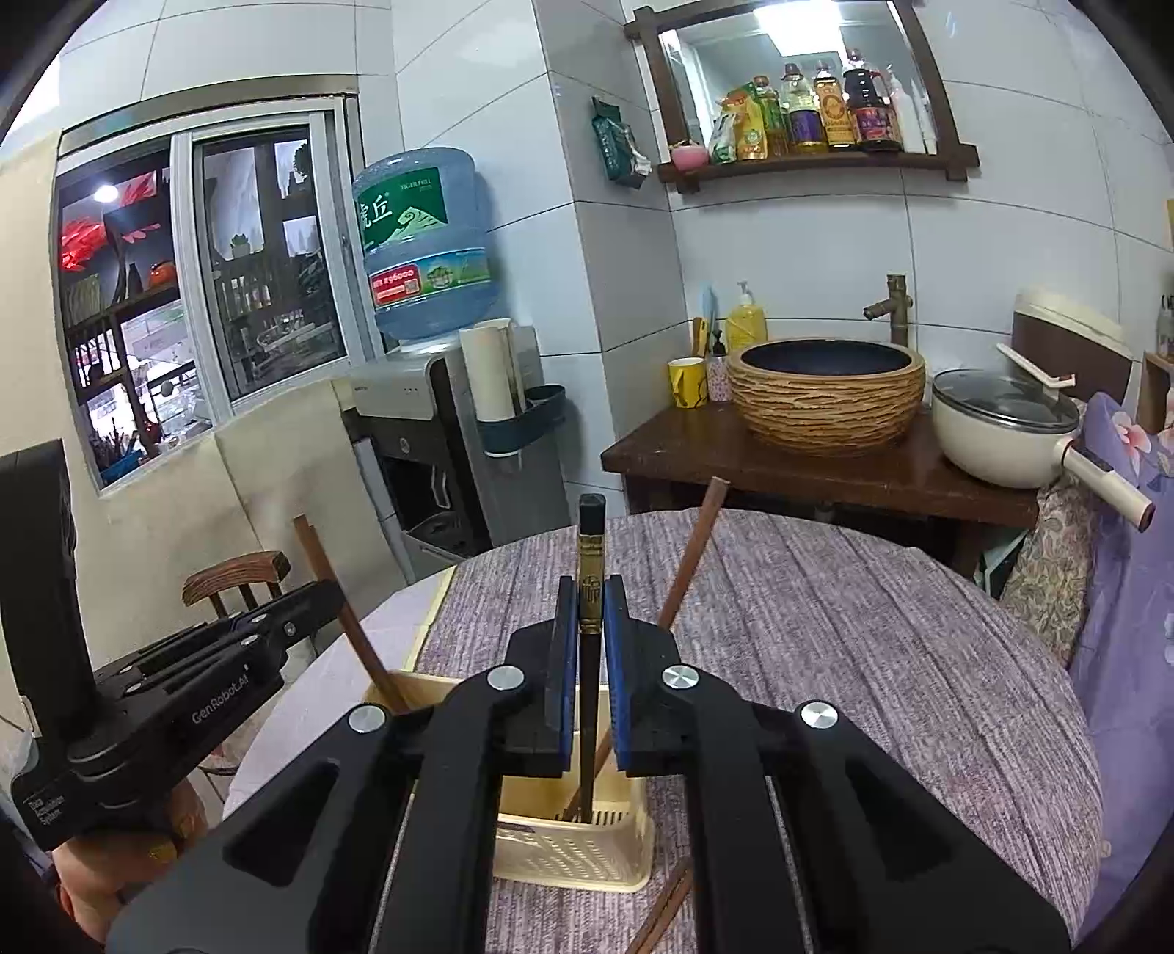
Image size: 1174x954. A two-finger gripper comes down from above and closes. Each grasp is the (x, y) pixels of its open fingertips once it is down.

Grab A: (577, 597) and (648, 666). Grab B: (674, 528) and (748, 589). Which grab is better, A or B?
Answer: B

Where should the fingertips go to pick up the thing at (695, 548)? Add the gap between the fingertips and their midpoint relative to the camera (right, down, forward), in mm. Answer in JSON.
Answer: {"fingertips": [[669, 551], [720, 580]], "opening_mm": 28, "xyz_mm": [41, 35, 170]}

